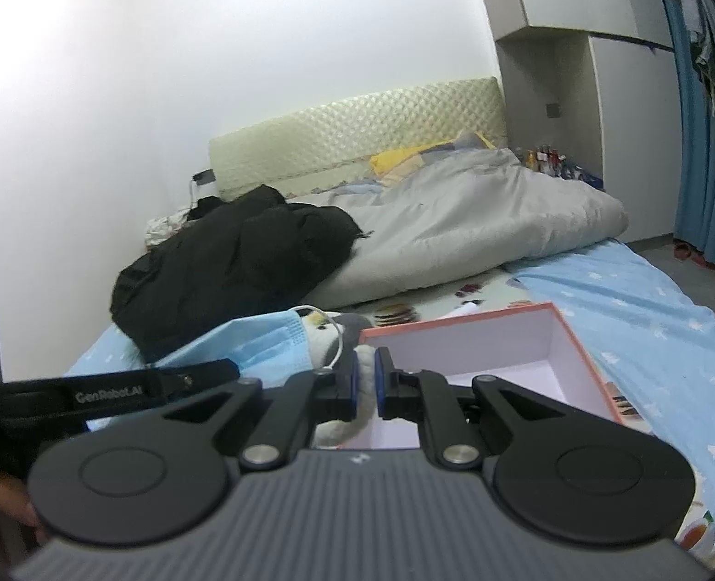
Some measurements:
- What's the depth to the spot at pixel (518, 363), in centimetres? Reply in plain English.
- In camera coordinates, the spot at pixel (518, 363) has a depth of 52.9 centimetres.
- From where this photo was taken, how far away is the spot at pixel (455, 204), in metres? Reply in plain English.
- The spot at pixel (455, 204) has a depth from the camera of 0.947 metres.
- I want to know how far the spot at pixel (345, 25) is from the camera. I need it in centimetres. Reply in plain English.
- The estimated depth of the spot at pixel (345, 25) from the camera is 158.5 centimetres.
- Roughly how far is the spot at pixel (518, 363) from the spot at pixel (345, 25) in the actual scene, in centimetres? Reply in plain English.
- The spot at pixel (345, 25) lies at a distance from the spot at pixel (518, 363) of about 203.3 centimetres.
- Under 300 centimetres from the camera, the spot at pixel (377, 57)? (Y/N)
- Y
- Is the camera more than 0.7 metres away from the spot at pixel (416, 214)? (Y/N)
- Y
